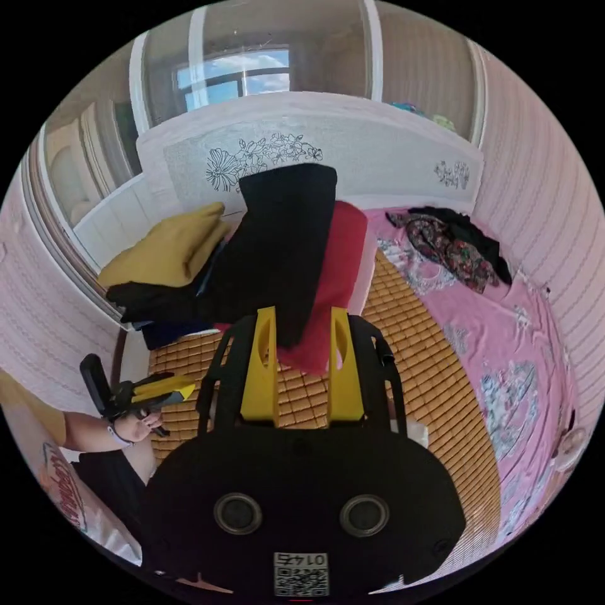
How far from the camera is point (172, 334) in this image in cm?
43.1

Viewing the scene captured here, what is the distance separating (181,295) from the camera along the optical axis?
0.350m

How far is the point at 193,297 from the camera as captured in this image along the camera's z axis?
352 millimetres
